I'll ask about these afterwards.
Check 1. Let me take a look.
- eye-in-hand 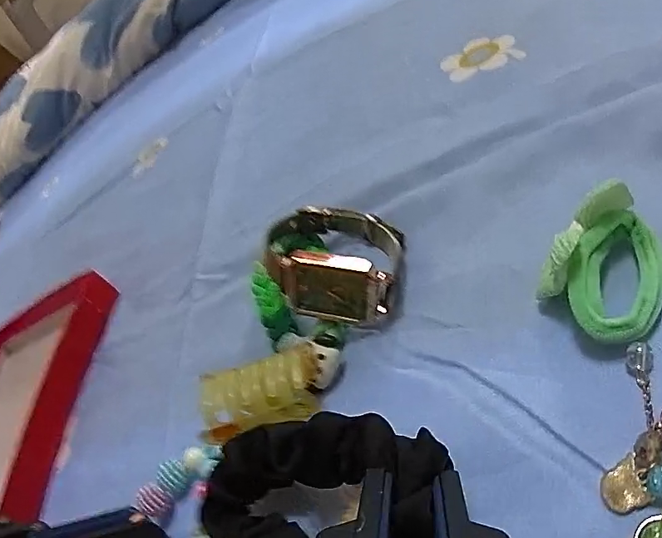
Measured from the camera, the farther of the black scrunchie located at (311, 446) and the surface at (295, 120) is the surface at (295, 120).
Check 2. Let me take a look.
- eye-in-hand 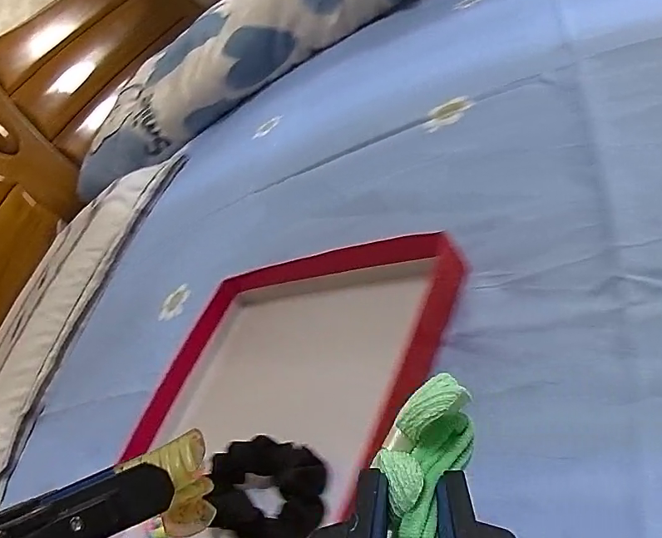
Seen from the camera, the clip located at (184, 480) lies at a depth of 17.5 cm.
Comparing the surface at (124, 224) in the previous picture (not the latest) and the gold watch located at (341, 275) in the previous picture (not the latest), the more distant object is the surface at (124, 224) in the previous picture (not the latest).
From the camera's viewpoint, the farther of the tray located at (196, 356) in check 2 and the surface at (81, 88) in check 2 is the surface at (81, 88) in check 2.
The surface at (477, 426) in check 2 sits 20.6 cm from the camera.
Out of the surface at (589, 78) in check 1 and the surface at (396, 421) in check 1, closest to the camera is the surface at (396, 421) in check 1.
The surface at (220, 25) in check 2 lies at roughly 93.7 cm from the camera.
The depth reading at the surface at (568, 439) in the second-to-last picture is 11.7 cm.
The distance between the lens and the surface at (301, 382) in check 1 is 15.5 cm.
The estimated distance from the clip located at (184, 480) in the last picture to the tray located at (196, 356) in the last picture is 21.3 cm.
